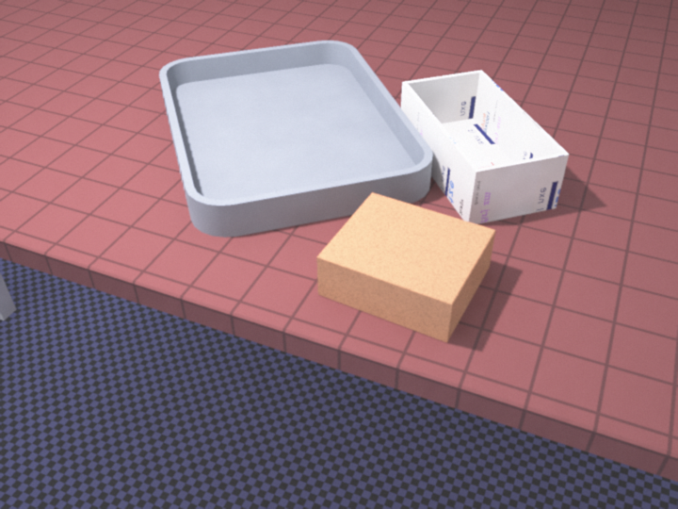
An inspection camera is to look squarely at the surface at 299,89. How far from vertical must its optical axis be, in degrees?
0
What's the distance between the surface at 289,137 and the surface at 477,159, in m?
0.220
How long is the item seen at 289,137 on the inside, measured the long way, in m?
0.322
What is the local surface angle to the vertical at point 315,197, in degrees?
0
